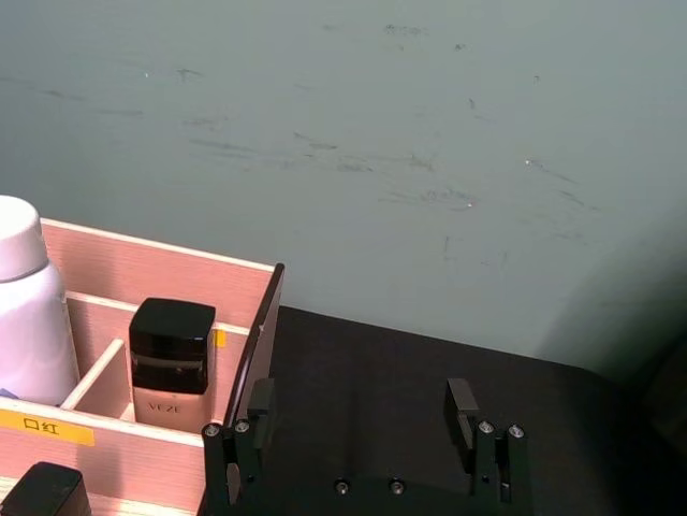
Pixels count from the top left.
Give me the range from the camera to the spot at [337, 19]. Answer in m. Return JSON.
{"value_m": 0.338}
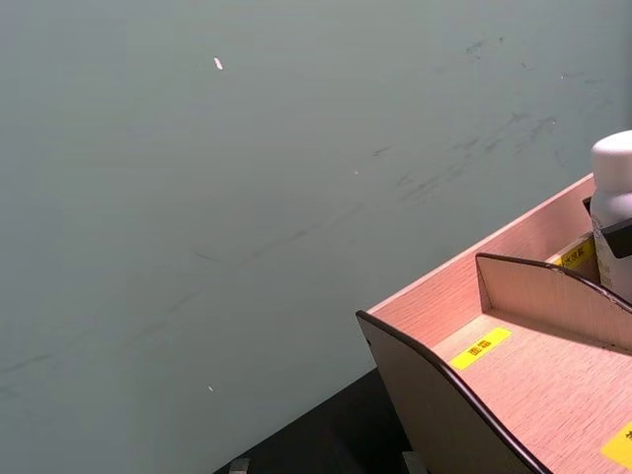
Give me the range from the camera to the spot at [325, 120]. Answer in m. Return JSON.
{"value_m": 0.380}
